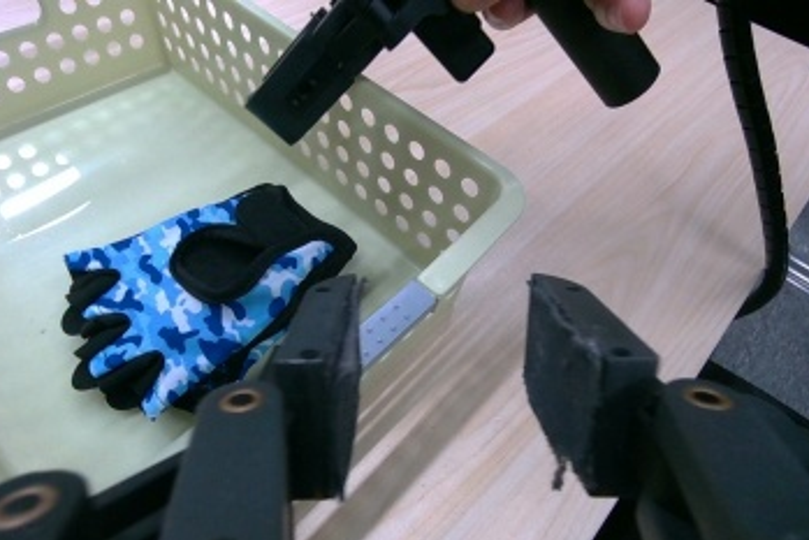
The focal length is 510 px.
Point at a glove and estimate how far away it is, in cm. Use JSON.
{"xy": [186, 295], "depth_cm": 21.4}
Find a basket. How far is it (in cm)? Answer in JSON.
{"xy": [86, 130], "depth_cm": 30.1}
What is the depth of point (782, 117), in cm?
40.1
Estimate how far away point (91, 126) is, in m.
0.303
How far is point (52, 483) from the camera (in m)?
0.056
